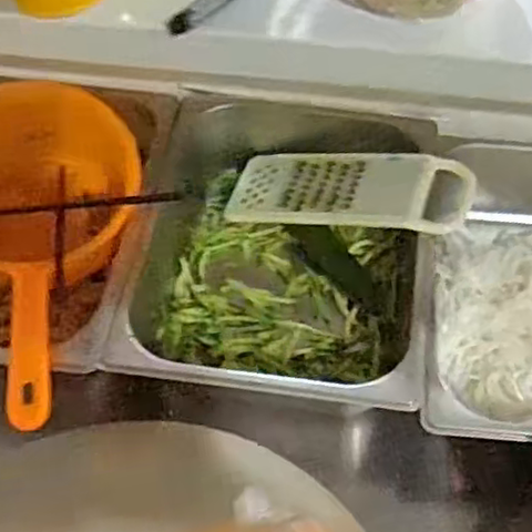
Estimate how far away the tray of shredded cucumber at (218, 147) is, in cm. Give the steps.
Edges: (106, 338), (424, 381)
Real size: about 31.1 cm
Size in the image = sqrt((424 - 106)^2 + (381 - 338)^2) = 321 px
Focal length: about 750 px
Depth = focal length * real size / size in the image = 750 * 31.1 / 321 = 72.7 cm
